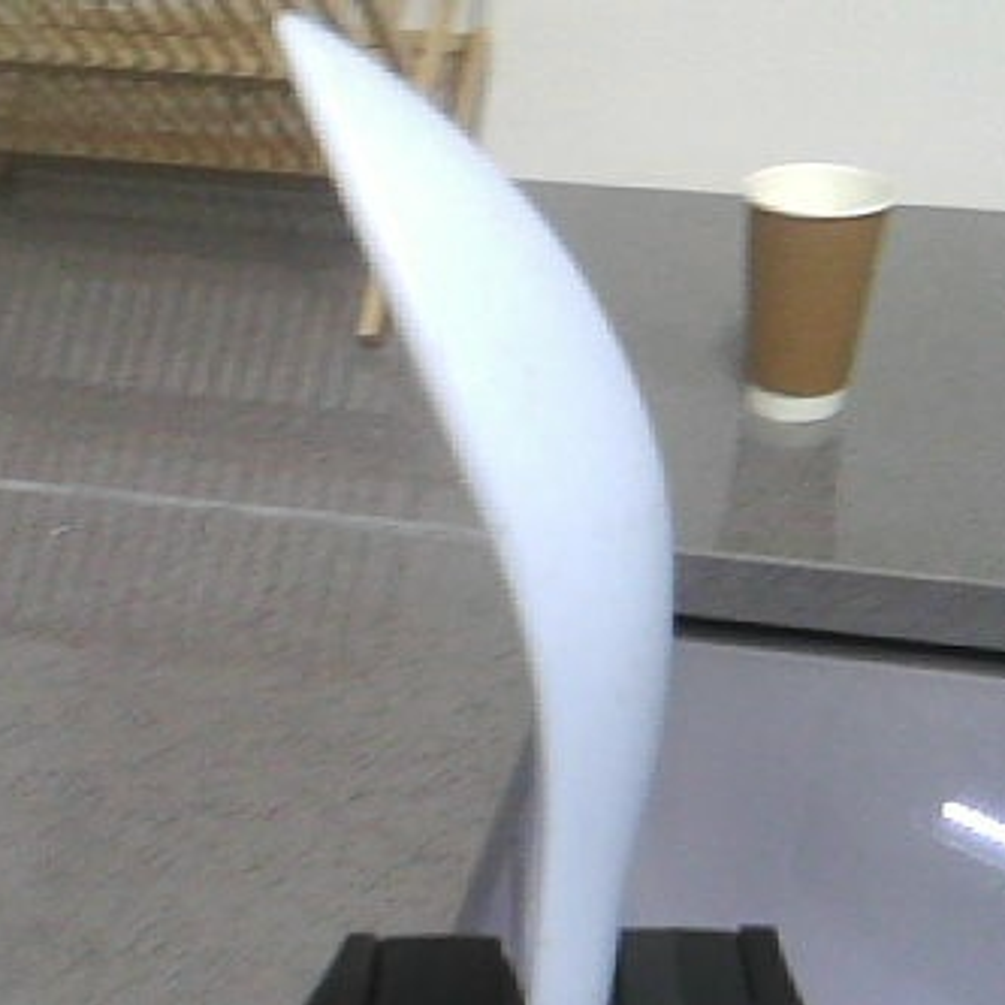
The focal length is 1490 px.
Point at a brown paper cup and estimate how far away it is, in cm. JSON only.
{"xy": [816, 224], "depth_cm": 82.6}
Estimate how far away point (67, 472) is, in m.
0.865
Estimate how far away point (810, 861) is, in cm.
88.9
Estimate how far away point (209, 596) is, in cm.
76.1
